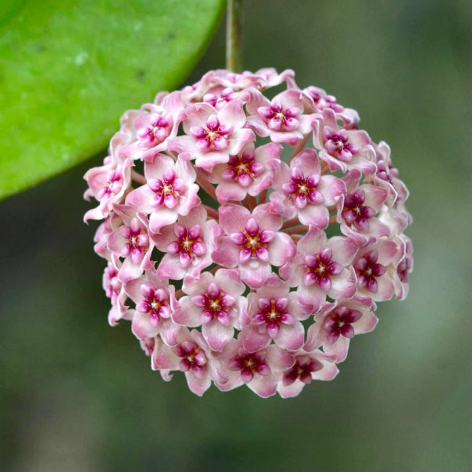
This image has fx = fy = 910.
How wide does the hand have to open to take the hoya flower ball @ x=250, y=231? 6.9 cm
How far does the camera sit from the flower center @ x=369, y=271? 19.3 cm
